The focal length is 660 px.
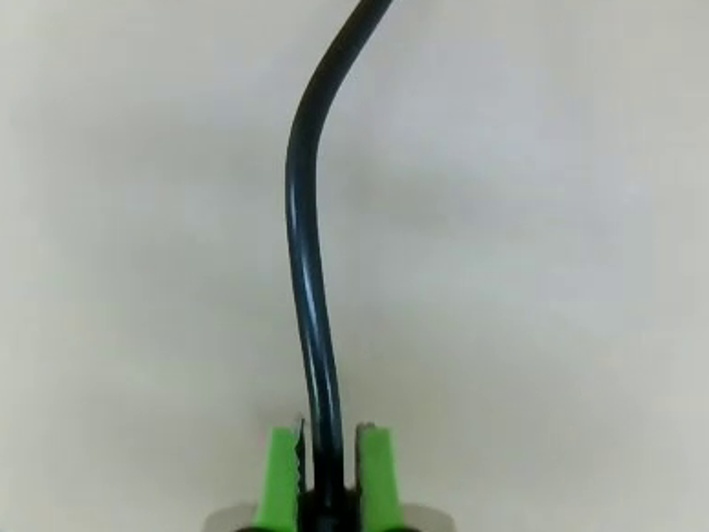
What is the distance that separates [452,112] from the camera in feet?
0.680

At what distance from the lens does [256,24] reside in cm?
20.8

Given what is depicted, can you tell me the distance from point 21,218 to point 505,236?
0.171 metres

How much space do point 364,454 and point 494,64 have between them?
133 mm

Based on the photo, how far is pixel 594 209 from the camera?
0.682 feet

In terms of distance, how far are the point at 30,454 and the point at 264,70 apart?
0.171 meters

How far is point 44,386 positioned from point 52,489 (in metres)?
0.043

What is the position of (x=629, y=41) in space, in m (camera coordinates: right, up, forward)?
(0.093, 0.075, 0.201)

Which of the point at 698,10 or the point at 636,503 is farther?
the point at 636,503

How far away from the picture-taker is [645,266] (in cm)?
20.9

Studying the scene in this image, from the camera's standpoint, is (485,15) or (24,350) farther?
(24,350)

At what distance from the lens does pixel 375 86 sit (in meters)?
0.208

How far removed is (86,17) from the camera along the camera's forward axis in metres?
0.210

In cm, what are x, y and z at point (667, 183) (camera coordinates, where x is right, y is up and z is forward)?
(10.6, 2.8, 20.5)

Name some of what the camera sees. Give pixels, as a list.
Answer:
- cable (306,200)

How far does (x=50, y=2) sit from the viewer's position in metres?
0.210

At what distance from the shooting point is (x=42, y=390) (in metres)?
0.228
